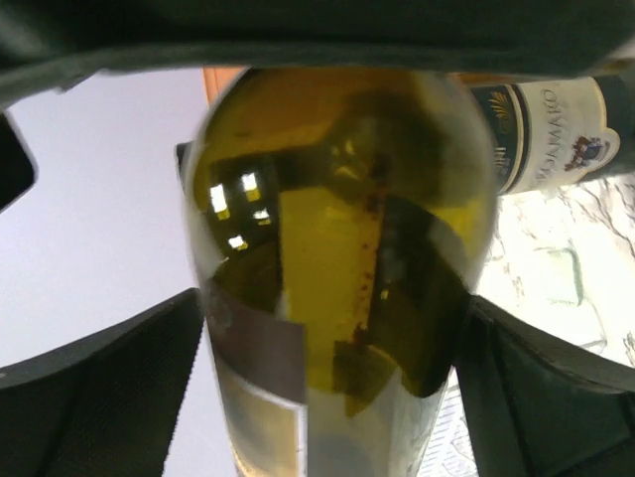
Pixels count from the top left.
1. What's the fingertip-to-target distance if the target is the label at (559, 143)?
Around 162 mm, I'd say.
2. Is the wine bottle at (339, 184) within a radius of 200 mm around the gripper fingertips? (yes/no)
Yes
